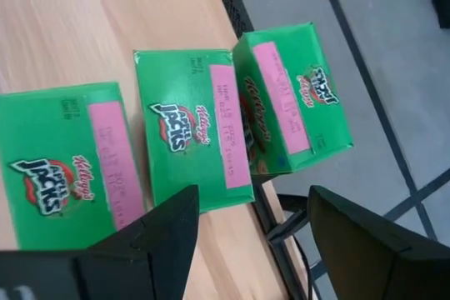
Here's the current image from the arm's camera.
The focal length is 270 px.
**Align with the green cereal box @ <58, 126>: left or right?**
Left

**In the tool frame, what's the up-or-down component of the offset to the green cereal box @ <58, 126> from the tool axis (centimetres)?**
3.1 centimetres up

